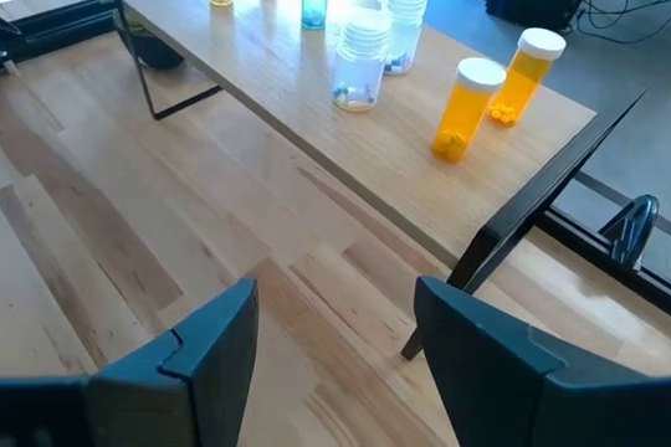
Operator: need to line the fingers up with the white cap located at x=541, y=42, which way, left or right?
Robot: Right!
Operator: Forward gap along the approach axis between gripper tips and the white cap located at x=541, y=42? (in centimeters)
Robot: About 17.9 cm.
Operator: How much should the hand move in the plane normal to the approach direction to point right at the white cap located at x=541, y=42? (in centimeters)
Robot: Right 13.7 cm, up 7.4 cm.
